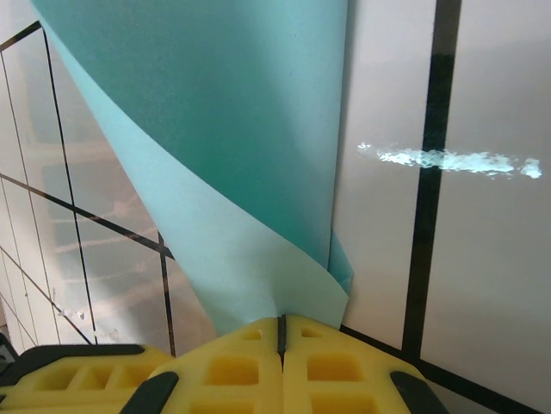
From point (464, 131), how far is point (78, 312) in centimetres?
26.6

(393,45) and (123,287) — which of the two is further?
(123,287)

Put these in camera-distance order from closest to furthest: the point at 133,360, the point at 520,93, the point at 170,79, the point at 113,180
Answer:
the point at 520,93, the point at 170,79, the point at 133,360, the point at 113,180

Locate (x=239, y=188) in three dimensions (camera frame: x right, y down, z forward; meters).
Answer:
(-0.008, -0.005, 0.081)

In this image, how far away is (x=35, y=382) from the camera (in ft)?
0.332

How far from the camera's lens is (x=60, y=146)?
0.194m

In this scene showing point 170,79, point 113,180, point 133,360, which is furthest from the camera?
point 113,180

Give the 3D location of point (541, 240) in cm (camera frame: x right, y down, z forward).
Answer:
(4.2, 0.5, 5.3)

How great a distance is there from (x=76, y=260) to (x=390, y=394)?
8.67 inches

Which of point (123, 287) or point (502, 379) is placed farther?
point (123, 287)

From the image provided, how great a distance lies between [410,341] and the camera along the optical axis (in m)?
0.072

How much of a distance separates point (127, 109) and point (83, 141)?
12.0cm

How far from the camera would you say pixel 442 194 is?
0.061 m

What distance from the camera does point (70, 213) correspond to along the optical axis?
207mm

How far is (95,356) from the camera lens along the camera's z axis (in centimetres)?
11.4

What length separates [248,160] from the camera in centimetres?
7.9

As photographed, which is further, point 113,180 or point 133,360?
point 113,180

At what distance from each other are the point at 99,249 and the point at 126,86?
14.1cm

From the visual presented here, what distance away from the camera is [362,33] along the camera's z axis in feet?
0.214

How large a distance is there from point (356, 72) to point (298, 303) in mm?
56

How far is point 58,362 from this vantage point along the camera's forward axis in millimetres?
110

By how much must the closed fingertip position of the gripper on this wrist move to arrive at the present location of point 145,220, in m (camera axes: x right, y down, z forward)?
(-0.056, -0.030, 0.048)

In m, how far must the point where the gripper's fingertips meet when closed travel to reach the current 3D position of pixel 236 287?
0.018

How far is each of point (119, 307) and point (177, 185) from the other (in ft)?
0.438

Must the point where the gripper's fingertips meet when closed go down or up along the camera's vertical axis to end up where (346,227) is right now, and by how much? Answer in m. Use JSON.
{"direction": "up", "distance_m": 0.031}

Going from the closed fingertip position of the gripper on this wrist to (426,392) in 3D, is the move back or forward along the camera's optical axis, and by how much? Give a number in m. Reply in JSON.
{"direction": "back", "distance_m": 0.036}

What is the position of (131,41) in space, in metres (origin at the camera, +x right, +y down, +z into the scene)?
(-0.030, -0.035, 0.070)
